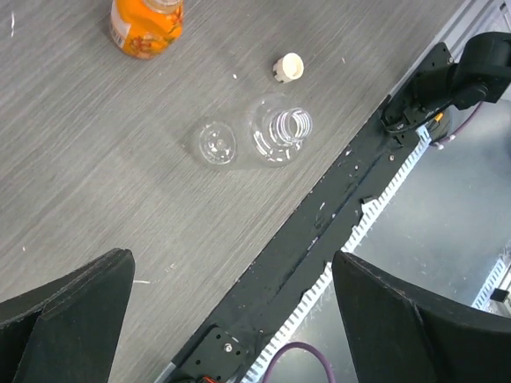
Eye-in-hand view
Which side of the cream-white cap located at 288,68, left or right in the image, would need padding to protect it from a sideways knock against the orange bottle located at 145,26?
left
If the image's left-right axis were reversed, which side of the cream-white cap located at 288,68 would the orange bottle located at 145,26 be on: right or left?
right
